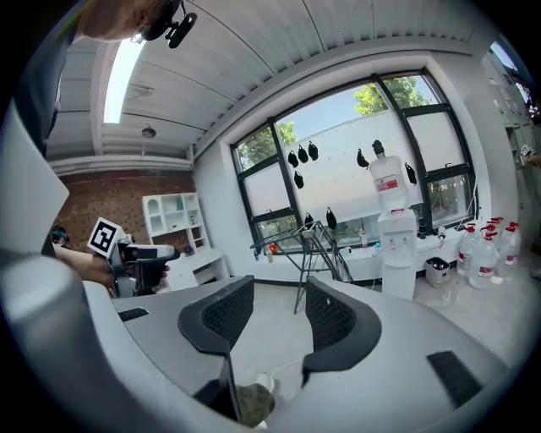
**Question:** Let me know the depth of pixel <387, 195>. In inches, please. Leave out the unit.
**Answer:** 31.7

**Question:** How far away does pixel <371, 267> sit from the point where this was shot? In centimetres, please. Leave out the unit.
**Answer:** 117.3

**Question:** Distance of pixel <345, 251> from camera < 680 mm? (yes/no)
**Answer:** no

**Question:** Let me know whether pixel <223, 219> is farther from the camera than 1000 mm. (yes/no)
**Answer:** yes

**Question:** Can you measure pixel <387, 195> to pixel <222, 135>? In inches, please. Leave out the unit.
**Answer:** 97.7

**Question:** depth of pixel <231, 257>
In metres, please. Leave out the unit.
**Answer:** 2.306

